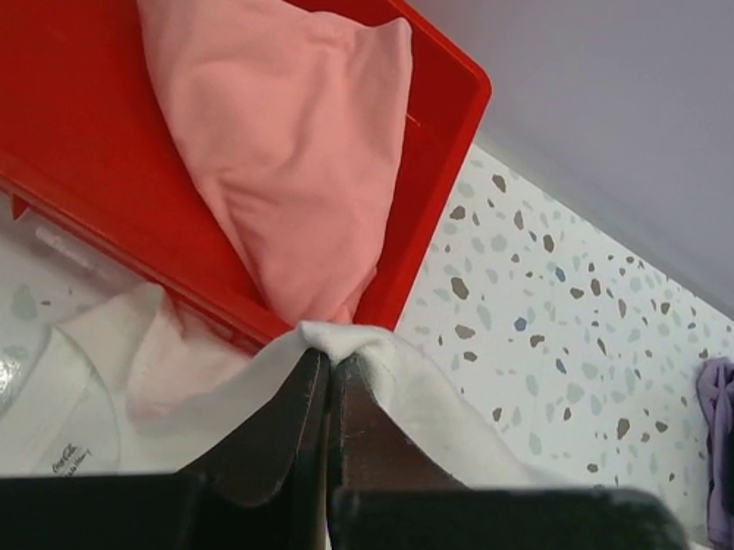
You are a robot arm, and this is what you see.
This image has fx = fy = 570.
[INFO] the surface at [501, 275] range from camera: 518 millimetres
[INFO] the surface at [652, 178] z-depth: 569 millimetres
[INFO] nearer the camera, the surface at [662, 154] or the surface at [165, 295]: the surface at [165, 295]
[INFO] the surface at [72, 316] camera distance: 337 millimetres
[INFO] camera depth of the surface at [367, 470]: 76 millimetres
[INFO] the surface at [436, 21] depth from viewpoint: 481 millimetres
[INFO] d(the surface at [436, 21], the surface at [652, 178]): 270 millimetres
